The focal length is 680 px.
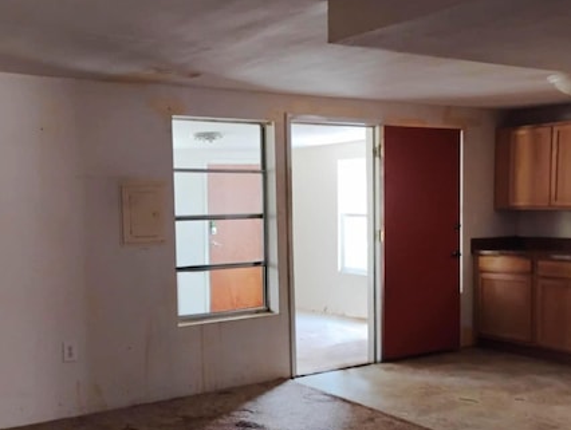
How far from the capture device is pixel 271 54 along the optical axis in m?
3.63

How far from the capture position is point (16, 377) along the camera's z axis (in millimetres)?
3957

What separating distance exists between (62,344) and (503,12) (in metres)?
3.10

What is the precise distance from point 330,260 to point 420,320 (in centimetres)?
241

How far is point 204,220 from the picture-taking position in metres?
4.83

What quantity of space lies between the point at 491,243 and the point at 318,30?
12.6 feet

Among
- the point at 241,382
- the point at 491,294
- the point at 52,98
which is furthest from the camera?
the point at 491,294

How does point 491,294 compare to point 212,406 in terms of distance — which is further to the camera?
point 491,294

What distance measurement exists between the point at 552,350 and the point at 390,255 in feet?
5.05

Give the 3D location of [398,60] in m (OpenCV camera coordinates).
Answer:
(0.62, -0.85, 3.89)

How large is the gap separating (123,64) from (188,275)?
1.60 metres

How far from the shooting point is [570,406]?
443 cm

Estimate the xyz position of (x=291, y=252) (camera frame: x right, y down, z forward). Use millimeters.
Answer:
(43, 281, 5095)

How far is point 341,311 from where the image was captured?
806cm

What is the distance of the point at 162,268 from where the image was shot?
4.53m

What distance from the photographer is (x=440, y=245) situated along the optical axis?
5.98 m

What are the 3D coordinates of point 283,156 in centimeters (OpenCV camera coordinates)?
(-2, -43, 508)

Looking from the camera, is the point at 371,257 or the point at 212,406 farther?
the point at 371,257

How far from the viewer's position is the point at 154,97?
4490 mm

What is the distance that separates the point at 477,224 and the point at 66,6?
15.0 feet

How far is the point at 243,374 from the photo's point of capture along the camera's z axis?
489cm

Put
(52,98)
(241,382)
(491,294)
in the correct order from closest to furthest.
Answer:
1. (52,98)
2. (241,382)
3. (491,294)

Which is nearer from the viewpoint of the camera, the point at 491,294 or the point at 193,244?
the point at 193,244
